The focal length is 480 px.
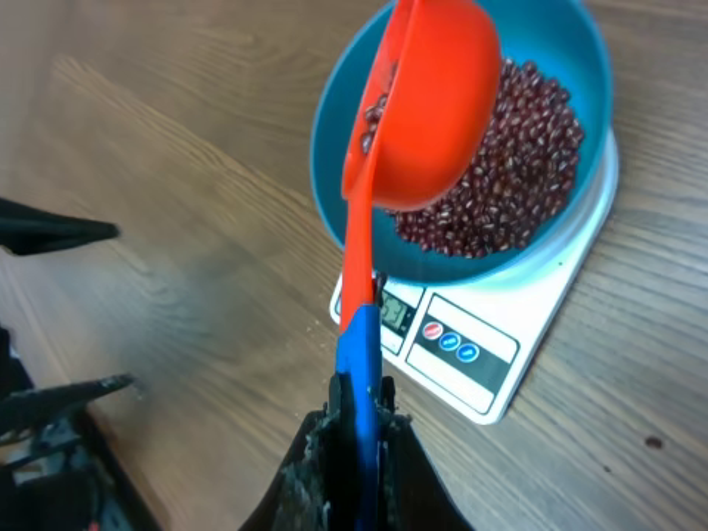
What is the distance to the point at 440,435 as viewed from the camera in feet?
1.085

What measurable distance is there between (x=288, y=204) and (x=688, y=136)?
0.309 metres

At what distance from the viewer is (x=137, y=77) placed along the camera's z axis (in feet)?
2.064

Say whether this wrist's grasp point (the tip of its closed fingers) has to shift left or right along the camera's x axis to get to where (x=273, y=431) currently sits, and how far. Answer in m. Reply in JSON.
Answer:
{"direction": "left", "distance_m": 0.074}

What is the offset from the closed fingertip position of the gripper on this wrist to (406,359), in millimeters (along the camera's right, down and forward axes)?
(33, 32, 242)

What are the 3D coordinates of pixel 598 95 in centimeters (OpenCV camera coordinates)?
(11.7, -8.1, 22.2)

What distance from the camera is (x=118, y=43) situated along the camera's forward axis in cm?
67.2

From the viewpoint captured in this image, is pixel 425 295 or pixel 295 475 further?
pixel 425 295

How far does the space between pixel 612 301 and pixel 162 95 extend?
54.6cm

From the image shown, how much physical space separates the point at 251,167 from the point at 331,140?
0.669ft

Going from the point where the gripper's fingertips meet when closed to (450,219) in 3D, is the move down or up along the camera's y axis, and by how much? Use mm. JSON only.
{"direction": "up", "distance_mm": 62}

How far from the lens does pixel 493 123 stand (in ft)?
0.911

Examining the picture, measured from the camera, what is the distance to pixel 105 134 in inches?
25.97

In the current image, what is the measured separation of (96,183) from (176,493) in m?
0.415

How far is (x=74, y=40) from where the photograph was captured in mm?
756

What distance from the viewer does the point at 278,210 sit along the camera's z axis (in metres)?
0.450

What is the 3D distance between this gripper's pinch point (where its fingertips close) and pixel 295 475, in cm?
3.2

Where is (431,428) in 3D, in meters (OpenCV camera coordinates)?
(0.055, 0.115, 0.336)

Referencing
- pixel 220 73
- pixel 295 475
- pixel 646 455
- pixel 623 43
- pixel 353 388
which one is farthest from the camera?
pixel 220 73

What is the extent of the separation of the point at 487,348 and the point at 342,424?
0.233m

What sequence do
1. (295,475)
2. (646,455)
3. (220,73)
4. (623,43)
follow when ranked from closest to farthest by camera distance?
(295,475) → (646,455) → (623,43) → (220,73)

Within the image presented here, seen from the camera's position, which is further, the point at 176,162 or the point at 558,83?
the point at 176,162

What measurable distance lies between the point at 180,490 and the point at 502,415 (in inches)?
13.75

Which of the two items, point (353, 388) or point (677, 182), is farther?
point (677, 182)

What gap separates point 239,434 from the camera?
0.444 m

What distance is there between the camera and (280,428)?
1.367 ft

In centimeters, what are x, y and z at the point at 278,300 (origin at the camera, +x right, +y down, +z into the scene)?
(-6.8, 3.1, 43.6)
